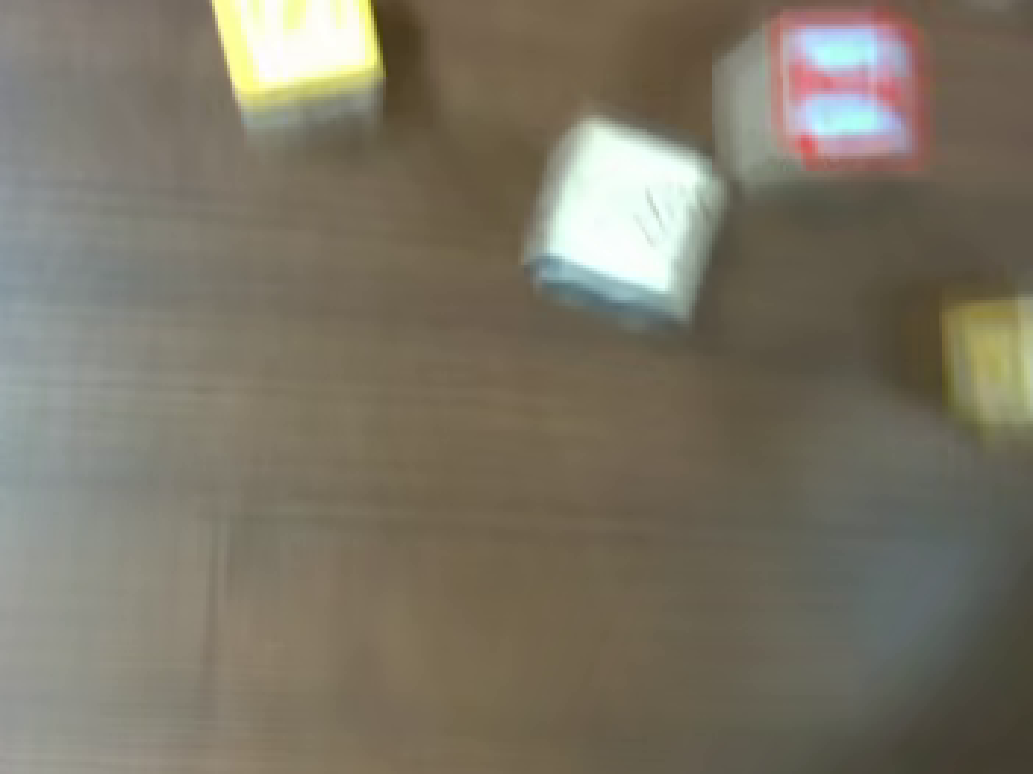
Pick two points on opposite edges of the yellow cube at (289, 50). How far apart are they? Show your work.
True size ≈ 3.0 cm
Opposite edges: (228, 59), (374, 40)
Size in the image = √((374 − 228)² + (59 − 40)²) = 147 px
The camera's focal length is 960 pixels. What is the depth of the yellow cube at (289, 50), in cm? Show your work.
Distance from the camera = focal length × true size / size in the image = 960 × 3.0 / 147 = 19.6 cm
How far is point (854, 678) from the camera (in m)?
0.259
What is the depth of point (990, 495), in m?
0.258
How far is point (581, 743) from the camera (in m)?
0.250
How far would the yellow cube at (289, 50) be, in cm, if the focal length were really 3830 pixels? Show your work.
Distance from the camera = focal length × true size / size in the image = 3830 × 3.0 / 147 = 78.2 cm
